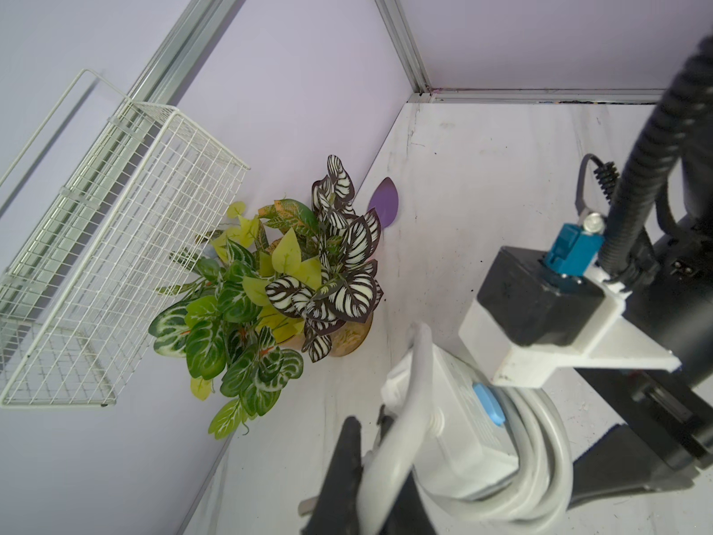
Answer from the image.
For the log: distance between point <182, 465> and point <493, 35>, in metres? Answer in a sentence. A straight line from point <182, 465> to point <493, 35> would be 0.946 metres long.
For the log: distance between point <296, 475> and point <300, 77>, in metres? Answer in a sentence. A straight line from point <296, 475> to point <300, 77> would be 0.635 metres long.
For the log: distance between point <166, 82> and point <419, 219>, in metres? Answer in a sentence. A straight line from point <166, 82> to point <419, 219> would be 0.421 metres long.
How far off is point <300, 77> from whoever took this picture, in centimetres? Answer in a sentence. The estimated depth of point <300, 77> from the camera is 51.8 centimetres.
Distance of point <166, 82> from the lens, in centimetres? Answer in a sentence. Relative to the camera, point <166, 82> sits at a depth of 37.4 centimetres.
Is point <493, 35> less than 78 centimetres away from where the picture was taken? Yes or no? yes
